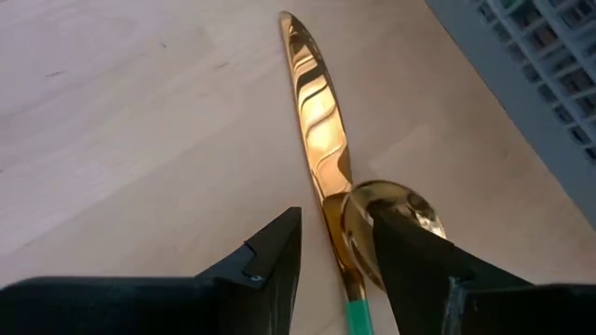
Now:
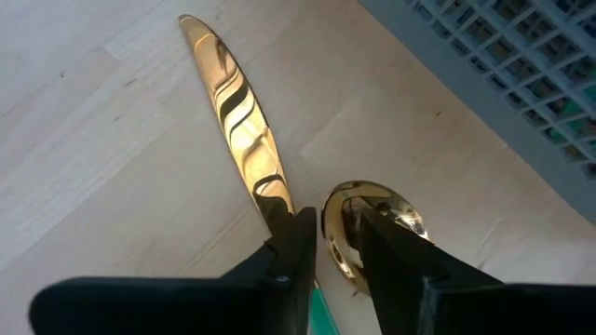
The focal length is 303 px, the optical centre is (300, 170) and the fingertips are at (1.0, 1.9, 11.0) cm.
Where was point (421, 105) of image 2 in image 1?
[489, 143]
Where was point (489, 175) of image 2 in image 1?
[547, 225]
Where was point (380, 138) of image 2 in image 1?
[446, 167]
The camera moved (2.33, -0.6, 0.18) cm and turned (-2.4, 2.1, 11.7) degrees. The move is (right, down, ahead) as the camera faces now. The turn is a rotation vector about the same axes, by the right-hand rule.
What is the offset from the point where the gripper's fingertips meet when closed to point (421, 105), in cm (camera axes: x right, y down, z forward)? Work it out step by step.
Match in image 1: (489, 143)
Lens distortion: small
Without the rotation = (489, 143) rotated by (2.4, -2.1, -11.7) degrees = (465, 95)
Disparity in x = 465 - 421 = 44 px
Pixels from centre = 465 - 300 = 165 px
Depth = (focal length · move right - pixels from centre · move ahead) / disparity = (303 · 2.33 - 165 · 0.18) / 44 = (705.99 - 29.7) / 44 = 676.29 / 44 = 15.4 cm
Right of the camera = (x - centre x) · depth / focal length = (421 - 300) · 15.4 / 303 = 6.1 cm
Down from the camera = (y - centre y) · depth / focal length = (105 - 170) · 15.4 / 303 = -3.3 cm
From the fingertips = (right, down, depth) - fingertips = (6.1, -3.3, 15.4) - (1.0, 1.9, 11.0) = (5.1, -5.2, 4.4) cm
Would closing now pinch that exact spot? no
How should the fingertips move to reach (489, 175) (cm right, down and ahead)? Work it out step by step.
Match in image 1: (547, 225)
Lens distortion: small
Without the rotation = (547, 225) rotated by (2.4, -2.1, -11.7) degrees = (533, 162)
Disparity in x = 533 - 489 = 44 px
Pixels from centre = 533 - 300 = 233 px
Depth = (focal length · move right - pixels from centre · move ahead) / disparity = (303 · 2.33 - 233 · 0.18) / 44 = (705.99 - 41.94) / 44 = 664.05 / 44 = 15.1 cm
Right of the camera = (x - centre x) · depth / focal length = (489 - 300) · 15.1 / 303 = 9.4 cm
Down from the camera = (y - centre y) · depth / focal length = (175 - 170) · 15.1 / 303 = 0.2 cm
From the fingertips = (right, down, depth) - fingertips = (9.4, 0.2, 15.1) - (1.0, 1.9, 11.0) = (8.4, -1.7, 4.1) cm
Would closing now pinch that exact spot? no
